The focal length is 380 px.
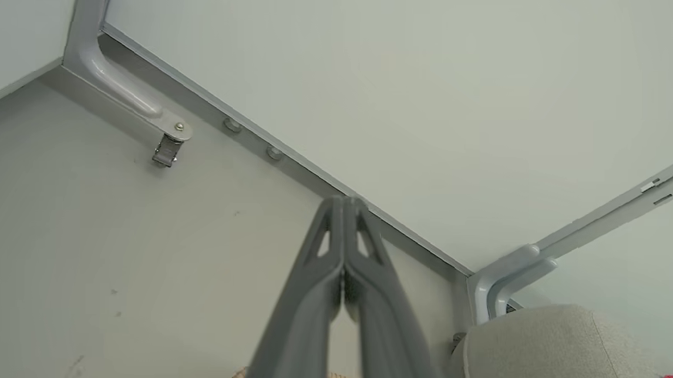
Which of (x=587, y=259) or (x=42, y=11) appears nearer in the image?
(x=42, y=11)

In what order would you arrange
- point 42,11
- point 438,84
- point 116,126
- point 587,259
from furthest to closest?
point 587,259
point 438,84
point 116,126
point 42,11

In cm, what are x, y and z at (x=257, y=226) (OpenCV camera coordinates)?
(-13.2, 6.4, 62.9)

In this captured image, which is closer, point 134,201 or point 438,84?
point 134,201

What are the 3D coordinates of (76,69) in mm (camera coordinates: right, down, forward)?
(-390, -180, 568)

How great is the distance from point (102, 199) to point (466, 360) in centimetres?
62.2

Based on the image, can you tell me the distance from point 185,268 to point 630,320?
1.073 metres

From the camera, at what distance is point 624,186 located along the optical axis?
0.727 metres

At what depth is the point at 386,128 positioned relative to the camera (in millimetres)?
740

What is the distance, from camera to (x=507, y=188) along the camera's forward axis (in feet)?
2.537

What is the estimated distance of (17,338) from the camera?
13.77 inches

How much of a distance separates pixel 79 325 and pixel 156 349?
0.087m

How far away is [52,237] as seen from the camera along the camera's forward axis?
1.389ft

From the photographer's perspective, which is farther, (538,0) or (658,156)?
(658,156)

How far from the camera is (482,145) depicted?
2.387 ft

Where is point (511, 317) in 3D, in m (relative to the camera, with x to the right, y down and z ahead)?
(0.301, 0.221, 0.635)

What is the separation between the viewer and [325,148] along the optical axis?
0.791m

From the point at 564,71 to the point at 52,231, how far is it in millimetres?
768

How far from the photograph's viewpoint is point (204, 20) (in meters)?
0.673

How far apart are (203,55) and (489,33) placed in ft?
1.621

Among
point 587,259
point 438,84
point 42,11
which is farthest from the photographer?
point 587,259

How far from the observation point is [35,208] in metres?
0.430

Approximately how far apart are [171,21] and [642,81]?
800 mm
